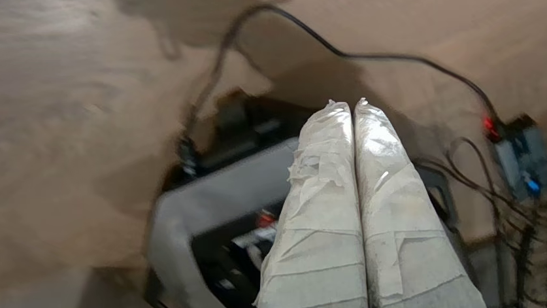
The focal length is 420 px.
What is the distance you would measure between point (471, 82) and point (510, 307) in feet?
2.615

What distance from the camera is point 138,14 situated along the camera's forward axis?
2.421 ft

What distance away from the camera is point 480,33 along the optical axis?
79.3 cm

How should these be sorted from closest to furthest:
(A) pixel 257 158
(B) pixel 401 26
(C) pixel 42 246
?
(A) pixel 257 158 < (B) pixel 401 26 < (C) pixel 42 246

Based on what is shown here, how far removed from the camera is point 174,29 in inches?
29.77

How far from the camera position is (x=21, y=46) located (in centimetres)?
75.6

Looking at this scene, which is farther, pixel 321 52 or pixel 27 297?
pixel 27 297

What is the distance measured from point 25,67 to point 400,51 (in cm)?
68.5

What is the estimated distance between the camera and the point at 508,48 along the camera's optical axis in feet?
2.672

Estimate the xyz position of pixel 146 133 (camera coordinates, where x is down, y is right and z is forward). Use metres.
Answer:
(-0.042, -0.250, 0.867)

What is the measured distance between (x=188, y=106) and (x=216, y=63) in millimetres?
106

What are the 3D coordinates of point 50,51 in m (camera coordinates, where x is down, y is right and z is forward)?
(-0.177, -0.384, 0.765)

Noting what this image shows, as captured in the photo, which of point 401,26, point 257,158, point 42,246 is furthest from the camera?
point 42,246

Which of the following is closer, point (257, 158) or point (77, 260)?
point (257, 158)

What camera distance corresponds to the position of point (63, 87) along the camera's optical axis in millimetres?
803

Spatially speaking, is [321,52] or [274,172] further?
[321,52]

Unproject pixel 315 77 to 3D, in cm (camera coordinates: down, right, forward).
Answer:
(-15.0, 8.4, 82.4)

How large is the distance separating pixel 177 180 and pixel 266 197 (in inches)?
5.43

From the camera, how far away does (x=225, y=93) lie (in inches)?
32.76

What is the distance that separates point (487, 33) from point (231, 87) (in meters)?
0.518

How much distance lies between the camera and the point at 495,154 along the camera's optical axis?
0.909 meters

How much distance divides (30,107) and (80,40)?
0.171 meters

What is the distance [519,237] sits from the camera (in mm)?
1085
